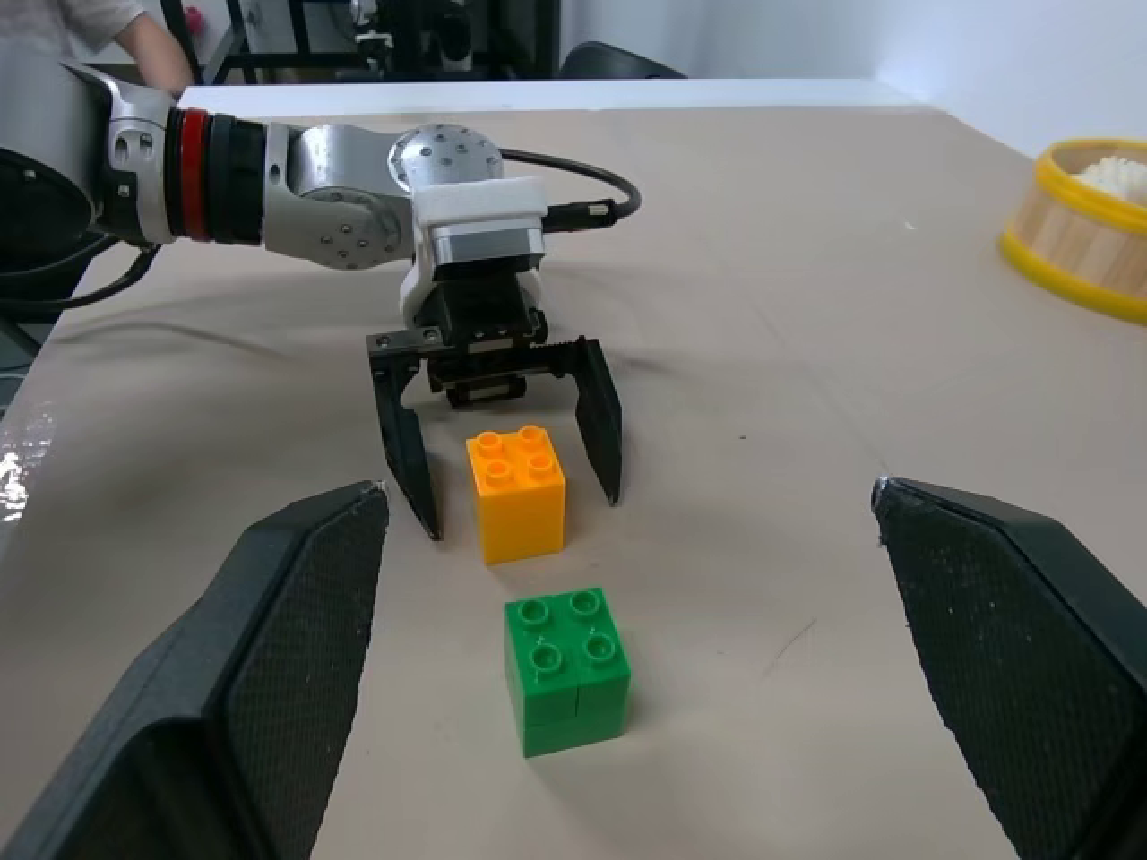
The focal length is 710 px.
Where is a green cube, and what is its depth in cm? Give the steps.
Location: (565, 667)
Edge pixels: (554, 595), (582, 744)
Span in the image = sqrt((582 - 554)^2 + (744 - 595)^2) = 152 px
Real span ≈ 4.7 cm
Distance = focal length * real span / span in the image = 710 * 4.7 / 152 = 22.0 cm
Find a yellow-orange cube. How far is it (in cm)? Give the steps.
Location: (515, 488)
Edge pixels: (511, 433), (529, 557)
Span in the image = sqrt((529 - 511)^2 + (557 - 433)^2) = 125 px
Real span ≈ 4.9 cm
Distance = focal length * real span / span in the image = 710 * 4.9 / 125 = 27.8 cm
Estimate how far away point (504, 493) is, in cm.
25.6
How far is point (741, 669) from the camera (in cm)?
24.5
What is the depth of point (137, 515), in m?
0.282
